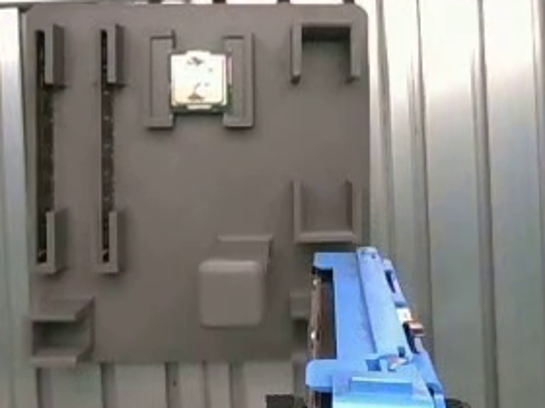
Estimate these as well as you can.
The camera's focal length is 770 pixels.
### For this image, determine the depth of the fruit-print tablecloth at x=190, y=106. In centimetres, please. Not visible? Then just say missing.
missing

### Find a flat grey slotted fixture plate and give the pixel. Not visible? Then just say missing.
x=195, y=206

